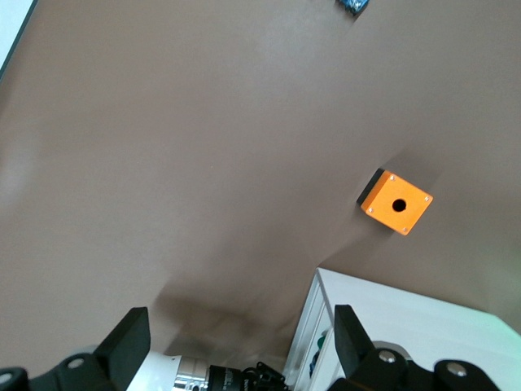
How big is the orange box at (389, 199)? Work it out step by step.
Actual size ≈ 9.6 cm
Edge pixels: (366, 185), (419, 217)
Size in the image = sqrt((419 - 366)^2 + (217 - 185)^2) = 62 px
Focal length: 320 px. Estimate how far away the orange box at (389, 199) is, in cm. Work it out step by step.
Depth = focal length * actual size / size in the image = 320 * 9.6 / 62 = 49.5 cm
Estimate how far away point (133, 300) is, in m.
0.621
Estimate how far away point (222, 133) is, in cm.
52.9
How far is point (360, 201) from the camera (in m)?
0.546
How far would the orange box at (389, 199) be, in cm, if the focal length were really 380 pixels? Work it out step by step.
Depth = focal length * actual size / size in the image = 380 * 9.6 / 62 = 58.8 cm
